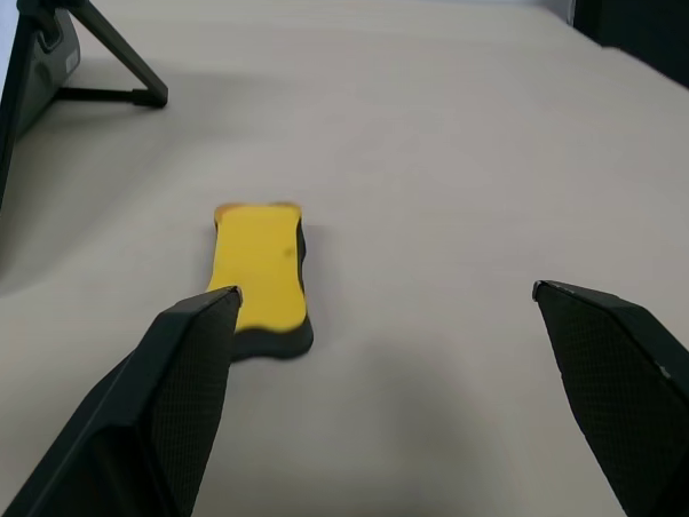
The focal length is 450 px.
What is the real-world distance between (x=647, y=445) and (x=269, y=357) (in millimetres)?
108

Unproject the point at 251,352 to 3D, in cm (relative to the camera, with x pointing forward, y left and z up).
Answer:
(14.8, 3.1, -3.1)

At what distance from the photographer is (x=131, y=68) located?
23.7cm

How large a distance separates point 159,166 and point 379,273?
0.13m

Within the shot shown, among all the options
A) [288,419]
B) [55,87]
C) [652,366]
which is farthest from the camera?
[55,87]

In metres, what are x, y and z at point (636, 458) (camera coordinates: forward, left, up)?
(0.070, -0.045, -0.031)

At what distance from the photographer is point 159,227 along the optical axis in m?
0.20

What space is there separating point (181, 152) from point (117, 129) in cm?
4.7

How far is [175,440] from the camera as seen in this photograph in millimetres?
66

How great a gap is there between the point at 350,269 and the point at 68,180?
14.7 centimetres

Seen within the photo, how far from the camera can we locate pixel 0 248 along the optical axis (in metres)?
0.18

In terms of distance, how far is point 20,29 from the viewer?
0.588 feet

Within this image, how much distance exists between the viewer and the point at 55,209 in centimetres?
19.9

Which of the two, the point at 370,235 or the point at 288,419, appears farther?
the point at 370,235

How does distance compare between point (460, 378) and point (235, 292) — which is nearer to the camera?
point (235, 292)

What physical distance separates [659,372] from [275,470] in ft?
0.30

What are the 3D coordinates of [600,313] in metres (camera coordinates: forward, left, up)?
(0.078, -0.044, -0.010)

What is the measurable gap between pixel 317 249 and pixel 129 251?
7.7 cm

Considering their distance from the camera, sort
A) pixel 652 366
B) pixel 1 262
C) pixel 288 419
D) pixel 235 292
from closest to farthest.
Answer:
pixel 652 366 → pixel 235 292 → pixel 288 419 → pixel 1 262

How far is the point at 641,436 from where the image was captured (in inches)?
2.68

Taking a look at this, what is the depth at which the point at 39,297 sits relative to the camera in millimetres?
163

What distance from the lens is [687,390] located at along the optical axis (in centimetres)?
6.1
